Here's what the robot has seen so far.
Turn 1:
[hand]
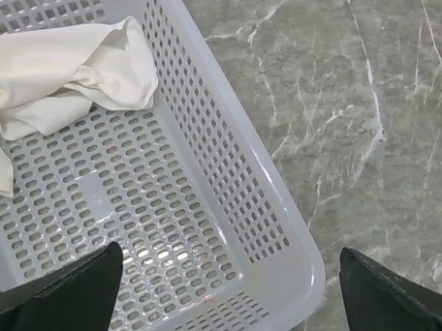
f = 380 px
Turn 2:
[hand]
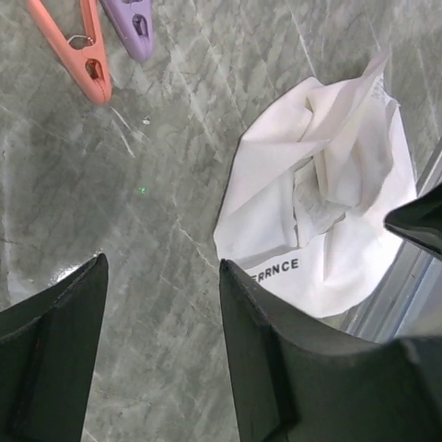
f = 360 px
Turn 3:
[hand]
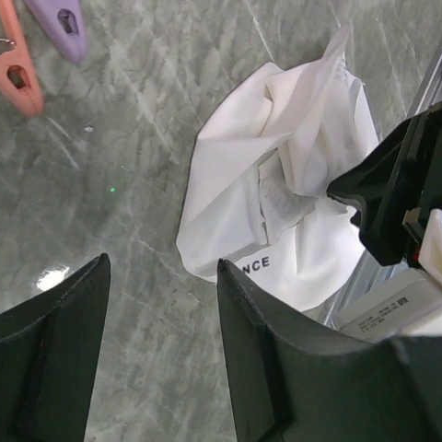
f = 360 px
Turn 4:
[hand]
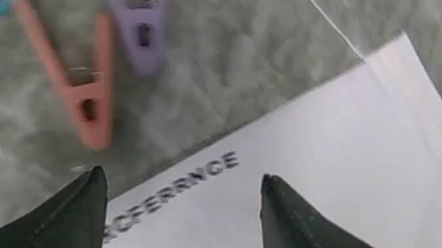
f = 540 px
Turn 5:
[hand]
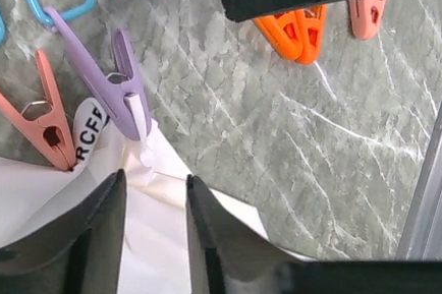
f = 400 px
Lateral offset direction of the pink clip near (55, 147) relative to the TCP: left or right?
left
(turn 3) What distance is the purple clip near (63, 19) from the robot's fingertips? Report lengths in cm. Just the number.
13.1
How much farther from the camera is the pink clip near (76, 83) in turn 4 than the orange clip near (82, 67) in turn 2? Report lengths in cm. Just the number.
5.1
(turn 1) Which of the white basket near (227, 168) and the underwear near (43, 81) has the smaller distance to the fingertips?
white basket
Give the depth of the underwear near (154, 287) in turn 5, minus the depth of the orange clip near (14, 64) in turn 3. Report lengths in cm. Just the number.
5.7
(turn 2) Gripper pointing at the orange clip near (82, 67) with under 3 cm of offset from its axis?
No
